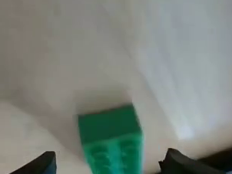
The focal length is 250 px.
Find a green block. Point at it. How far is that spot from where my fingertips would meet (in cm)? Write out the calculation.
Where the fingertips would meet: pixel (109, 160), depth ≈ 10.9 cm
Green block: pixel (109, 146), depth ≈ 12.8 cm
Forward = object depth - fingertip depth = 12.8 - 10.9 = 1.9 cm
Right of the fingertips ≈ 0.2 cm
Down from the fingertips ≈ -0.4 cm
Straight-line distance = √(forward² + right² + down²) = √(1.9² + 0.2² + (-0.4)²) = 2.0 cm
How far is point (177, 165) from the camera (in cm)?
9.0
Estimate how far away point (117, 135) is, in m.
0.126
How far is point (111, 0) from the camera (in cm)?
8.2
